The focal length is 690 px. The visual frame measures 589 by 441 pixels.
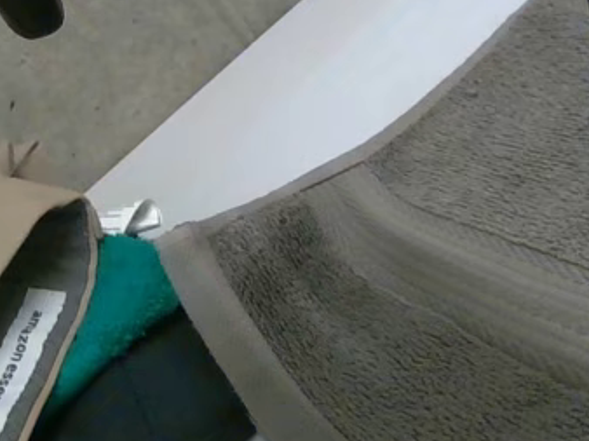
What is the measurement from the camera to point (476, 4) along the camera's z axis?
421 mm

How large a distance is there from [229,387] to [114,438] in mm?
43

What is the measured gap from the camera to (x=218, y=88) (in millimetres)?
625

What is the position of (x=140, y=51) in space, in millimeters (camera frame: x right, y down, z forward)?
(-141, -156, 623)

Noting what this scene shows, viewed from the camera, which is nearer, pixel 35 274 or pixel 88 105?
pixel 35 274

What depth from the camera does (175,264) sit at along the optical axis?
27.3 cm

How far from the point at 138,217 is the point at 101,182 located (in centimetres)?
34.8

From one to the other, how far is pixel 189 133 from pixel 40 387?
357 millimetres

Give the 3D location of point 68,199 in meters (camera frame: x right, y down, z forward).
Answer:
(-0.088, -0.008, 0.267)

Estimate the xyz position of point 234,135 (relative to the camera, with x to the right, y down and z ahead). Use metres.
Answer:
(-0.045, -0.064, 0.509)

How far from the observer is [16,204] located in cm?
26.6

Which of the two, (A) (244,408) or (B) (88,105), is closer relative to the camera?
(A) (244,408)

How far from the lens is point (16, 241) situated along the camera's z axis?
25.4cm

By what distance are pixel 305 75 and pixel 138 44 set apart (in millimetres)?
196

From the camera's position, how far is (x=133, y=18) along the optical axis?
61.2cm

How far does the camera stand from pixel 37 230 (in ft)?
0.92

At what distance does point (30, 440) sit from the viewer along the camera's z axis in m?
0.24

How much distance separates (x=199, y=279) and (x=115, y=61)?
40.2 centimetres

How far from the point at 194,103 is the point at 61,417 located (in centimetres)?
42.3

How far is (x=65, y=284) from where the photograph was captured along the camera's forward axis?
0.28 meters
